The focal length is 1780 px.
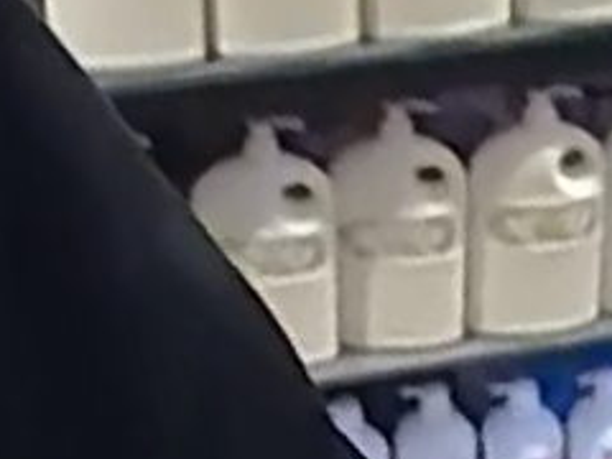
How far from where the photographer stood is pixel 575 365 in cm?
221.8

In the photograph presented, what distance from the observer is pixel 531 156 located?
1.98m

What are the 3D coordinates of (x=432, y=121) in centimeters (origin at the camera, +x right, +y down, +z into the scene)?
(14.1, -12.1, 198.3)

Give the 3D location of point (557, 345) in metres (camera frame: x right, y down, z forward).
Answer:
(0.305, 0.141, 2.172)

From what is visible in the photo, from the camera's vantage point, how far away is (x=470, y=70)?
1942 mm

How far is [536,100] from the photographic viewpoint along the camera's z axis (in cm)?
210.9

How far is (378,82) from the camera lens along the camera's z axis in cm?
198.9

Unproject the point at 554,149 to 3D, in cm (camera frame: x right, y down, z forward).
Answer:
(28.2, -9.1, 202.3)

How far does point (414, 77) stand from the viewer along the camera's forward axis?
1.95 metres

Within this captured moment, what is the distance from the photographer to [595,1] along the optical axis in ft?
6.46

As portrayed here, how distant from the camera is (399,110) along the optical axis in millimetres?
1991

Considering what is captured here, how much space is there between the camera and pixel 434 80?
1.93 meters
